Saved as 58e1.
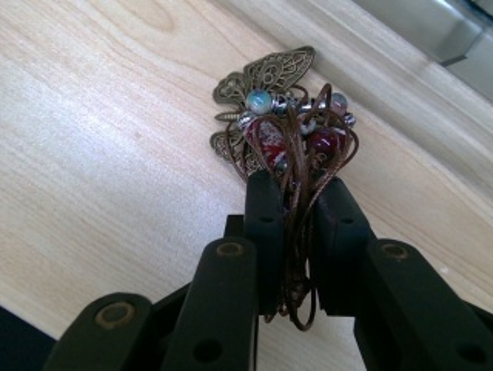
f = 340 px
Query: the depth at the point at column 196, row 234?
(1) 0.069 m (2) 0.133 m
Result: (2) 0.133 m
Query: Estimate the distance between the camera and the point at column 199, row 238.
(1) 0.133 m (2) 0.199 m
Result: (1) 0.133 m
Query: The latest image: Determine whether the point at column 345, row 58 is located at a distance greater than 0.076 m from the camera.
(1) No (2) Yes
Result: (2) Yes
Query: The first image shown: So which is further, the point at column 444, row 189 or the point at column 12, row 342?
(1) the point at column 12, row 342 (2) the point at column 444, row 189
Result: (1) the point at column 12, row 342
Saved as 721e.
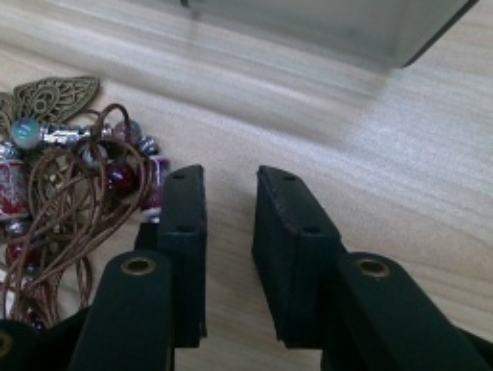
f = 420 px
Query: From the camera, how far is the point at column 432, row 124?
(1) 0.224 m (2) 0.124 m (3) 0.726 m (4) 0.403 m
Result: (2) 0.124 m
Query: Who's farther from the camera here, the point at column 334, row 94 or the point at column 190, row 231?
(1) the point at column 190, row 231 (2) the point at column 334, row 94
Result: (2) the point at column 334, row 94
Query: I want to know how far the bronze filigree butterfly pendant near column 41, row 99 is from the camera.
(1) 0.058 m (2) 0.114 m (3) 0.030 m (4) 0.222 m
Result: (2) 0.114 m
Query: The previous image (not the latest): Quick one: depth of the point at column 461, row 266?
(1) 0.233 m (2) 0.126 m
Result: (2) 0.126 m
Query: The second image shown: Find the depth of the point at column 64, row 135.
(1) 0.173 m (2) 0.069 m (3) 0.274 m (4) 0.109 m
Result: (4) 0.109 m
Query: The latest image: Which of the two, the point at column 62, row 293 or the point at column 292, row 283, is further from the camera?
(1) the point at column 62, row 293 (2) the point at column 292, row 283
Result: (1) the point at column 62, row 293
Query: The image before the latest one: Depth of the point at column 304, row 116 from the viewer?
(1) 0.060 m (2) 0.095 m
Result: (2) 0.095 m
